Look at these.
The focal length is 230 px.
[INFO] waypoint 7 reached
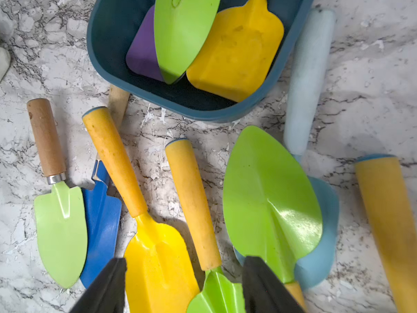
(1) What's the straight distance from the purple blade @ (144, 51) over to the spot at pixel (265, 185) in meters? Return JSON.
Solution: {"answer_m": 0.163}
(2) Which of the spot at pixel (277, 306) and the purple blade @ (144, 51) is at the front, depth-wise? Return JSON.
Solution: {"answer": "spot at pixel (277, 306)"}
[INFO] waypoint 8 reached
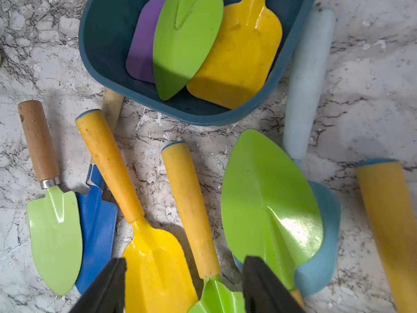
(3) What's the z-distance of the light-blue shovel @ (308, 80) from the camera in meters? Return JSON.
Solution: {"answer_m": 0.173}
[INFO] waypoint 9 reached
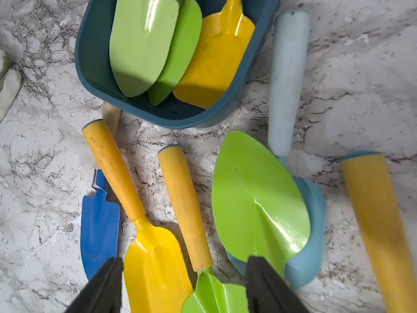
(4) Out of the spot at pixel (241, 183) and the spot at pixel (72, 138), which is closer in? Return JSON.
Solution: {"answer": "spot at pixel (241, 183)"}
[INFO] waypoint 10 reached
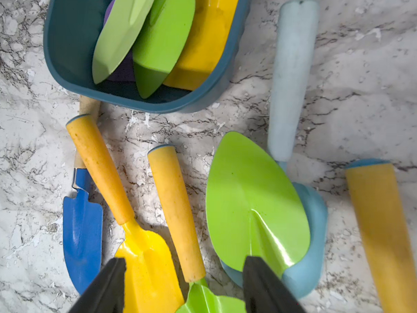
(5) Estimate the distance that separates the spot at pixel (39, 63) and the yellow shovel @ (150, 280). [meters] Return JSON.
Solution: {"answer_m": 0.270}
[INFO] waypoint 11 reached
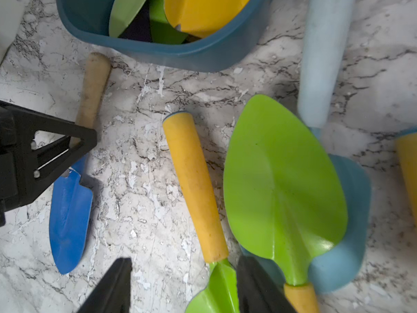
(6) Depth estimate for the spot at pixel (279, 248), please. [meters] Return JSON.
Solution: {"answer_m": 0.161}
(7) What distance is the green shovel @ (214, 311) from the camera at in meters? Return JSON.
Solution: {"answer_m": 0.152}
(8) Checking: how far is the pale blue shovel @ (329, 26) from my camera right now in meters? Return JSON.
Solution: {"answer_m": 0.137}
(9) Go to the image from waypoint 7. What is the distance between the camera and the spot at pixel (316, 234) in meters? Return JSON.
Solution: {"answer_m": 0.189}
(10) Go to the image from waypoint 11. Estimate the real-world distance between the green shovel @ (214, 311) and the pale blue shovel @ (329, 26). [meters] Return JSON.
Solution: {"answer_m": 0.173}
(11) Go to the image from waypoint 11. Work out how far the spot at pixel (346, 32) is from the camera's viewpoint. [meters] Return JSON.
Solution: {"answer_m": 0.140}
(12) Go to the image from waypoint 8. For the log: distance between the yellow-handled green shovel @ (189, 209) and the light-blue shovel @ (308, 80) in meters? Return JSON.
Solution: {"answer_m": 0.125}
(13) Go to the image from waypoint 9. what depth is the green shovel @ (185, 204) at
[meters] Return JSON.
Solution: {"answer_m": 0.200}
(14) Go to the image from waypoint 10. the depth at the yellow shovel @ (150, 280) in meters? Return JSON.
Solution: {"answer_m": 0.212}
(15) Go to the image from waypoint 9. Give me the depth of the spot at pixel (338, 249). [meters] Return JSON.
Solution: {"answer_m": 0.194}
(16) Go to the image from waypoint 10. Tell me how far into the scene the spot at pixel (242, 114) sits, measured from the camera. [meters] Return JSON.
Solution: {"answer_m": 0.202}
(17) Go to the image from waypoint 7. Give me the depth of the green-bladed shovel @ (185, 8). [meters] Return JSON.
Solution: {"answer_m": 0.175}
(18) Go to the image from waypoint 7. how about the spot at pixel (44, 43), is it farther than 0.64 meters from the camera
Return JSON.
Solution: {"answer": false}
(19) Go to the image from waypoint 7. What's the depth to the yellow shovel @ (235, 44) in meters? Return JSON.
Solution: {"answer_m": 0.213}
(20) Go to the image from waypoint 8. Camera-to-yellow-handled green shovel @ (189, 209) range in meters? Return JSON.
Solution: {"answer_m": 0.187}
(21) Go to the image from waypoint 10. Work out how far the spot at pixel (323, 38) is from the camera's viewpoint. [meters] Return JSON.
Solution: {"answer_m": 0.189}
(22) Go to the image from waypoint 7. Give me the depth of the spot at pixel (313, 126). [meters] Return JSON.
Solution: {"answer_m": 0.207}
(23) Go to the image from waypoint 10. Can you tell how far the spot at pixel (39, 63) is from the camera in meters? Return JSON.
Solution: {"answer_m": 0.258}
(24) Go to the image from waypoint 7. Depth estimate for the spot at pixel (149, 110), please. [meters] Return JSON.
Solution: {"answer_m": 0.237}
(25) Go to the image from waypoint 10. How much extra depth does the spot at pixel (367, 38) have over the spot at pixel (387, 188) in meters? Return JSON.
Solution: {"answer_m": 0.025}
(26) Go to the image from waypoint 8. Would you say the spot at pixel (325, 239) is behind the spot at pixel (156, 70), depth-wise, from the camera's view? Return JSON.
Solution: {"answer": false}
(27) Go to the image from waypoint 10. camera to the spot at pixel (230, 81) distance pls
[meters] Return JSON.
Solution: {"answer_m": 0.204}
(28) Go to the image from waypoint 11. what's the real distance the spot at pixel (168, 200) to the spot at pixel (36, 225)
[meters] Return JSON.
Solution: {"answer_m": 0.171}
